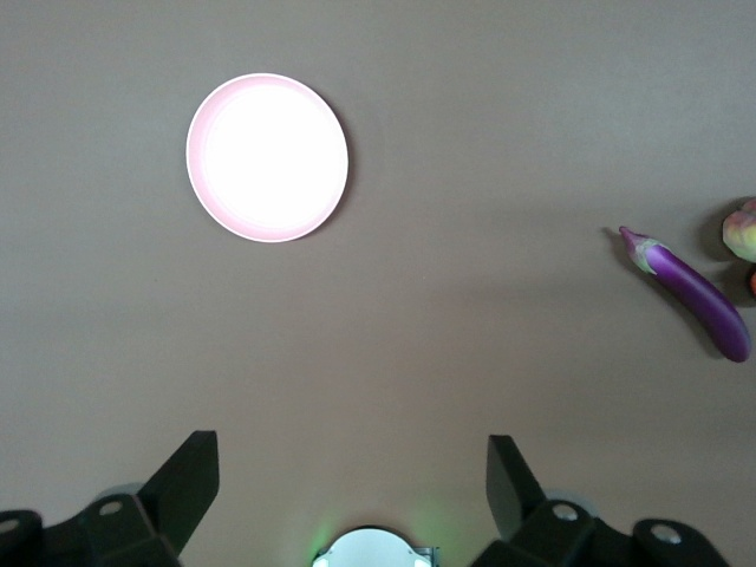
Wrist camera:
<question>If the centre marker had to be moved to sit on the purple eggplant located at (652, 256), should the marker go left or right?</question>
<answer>right</answer>
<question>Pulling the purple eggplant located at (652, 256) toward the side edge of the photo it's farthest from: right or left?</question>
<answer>left</answer>
